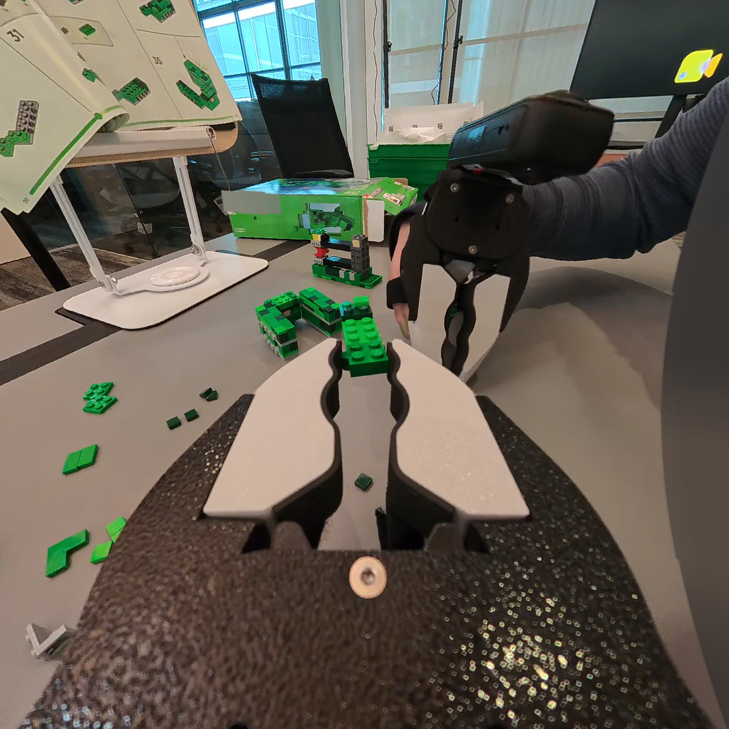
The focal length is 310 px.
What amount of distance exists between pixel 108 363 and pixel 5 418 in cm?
7.6

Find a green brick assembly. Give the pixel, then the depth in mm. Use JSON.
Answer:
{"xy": [363, 343], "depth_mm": 134}

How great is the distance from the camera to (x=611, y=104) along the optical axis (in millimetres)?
3006

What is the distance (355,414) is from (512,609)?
18.4 cm

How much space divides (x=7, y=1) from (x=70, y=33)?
71 mm

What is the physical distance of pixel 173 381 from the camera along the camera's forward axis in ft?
0.869

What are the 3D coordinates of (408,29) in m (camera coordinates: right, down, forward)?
(0.479, -3.664, 3.341)

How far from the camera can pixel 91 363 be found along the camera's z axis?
0.288m

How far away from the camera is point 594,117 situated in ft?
0.420

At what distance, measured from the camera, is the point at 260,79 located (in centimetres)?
116.3

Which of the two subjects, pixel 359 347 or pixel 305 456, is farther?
pixel 359 347

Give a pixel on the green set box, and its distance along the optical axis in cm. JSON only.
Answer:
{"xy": [315, 209], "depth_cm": 53.0}

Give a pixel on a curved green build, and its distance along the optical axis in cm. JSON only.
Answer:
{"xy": [318, 305], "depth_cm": 29.5}

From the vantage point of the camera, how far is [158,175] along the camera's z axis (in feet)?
8.711

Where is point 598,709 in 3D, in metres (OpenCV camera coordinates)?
(0.029, 0.043, 0.038)

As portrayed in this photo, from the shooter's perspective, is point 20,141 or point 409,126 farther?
point 409,126

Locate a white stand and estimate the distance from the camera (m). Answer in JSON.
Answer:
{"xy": [85, 247], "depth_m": 0.351}

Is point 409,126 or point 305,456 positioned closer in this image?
point 305,456

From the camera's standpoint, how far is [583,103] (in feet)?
0.415

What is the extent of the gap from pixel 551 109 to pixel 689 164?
0.855ft

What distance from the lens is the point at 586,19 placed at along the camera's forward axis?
9.203 ft
